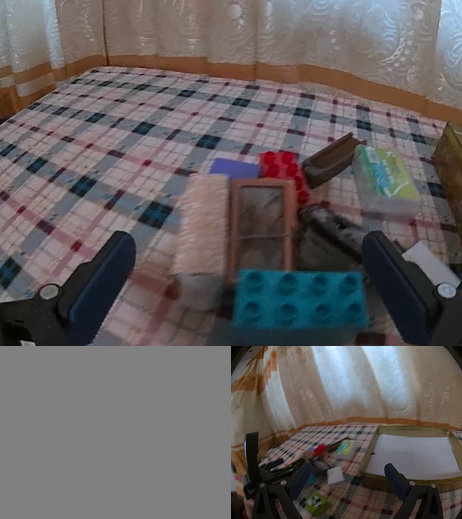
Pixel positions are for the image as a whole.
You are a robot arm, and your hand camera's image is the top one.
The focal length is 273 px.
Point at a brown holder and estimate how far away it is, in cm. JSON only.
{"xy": [329, 161], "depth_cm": 24.4}
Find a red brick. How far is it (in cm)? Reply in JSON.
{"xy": [283, 168], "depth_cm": 22.3}
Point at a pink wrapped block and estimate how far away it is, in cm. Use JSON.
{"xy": [202, 230], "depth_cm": 14.0}
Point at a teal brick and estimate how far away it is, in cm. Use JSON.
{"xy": [298, 306], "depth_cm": 10.6}
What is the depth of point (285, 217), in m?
0.164
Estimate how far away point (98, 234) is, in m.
0.176
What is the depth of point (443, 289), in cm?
6.0
